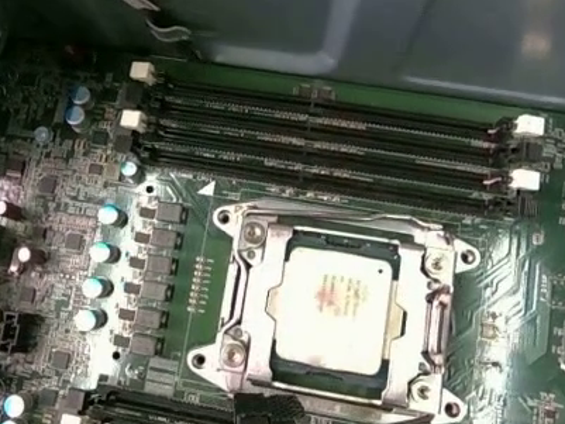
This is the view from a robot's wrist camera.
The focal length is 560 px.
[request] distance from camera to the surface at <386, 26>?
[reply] Somewhere near 18.4 cm.
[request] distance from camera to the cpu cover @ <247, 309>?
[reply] Somewhere near 21.2 cm.
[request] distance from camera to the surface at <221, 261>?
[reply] Somewhere near 21.9 cm.
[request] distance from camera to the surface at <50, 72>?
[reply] Somewhere near 22.9 cm.
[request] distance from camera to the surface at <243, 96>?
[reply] Somewhere near 22.5 cm.
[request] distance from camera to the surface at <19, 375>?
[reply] Somewhere near 21.1 cm.
